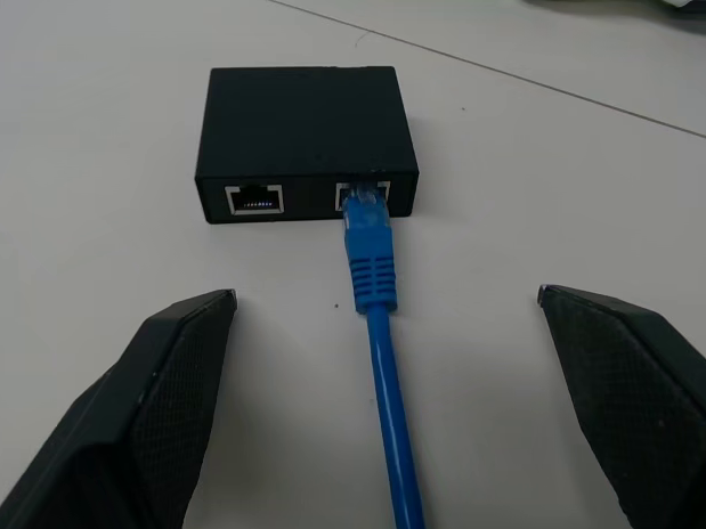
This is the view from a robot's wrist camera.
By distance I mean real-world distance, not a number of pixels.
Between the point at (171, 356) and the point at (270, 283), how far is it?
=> 4.7 cm
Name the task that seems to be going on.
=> Plugging in or unplugging a network cable
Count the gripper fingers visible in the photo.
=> There are two gripper fingers visible.
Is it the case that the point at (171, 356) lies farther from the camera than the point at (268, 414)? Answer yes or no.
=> No
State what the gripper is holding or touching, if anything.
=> Nothing
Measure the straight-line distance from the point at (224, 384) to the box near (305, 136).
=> 6.4 cm
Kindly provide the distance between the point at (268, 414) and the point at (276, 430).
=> 0.4 cm
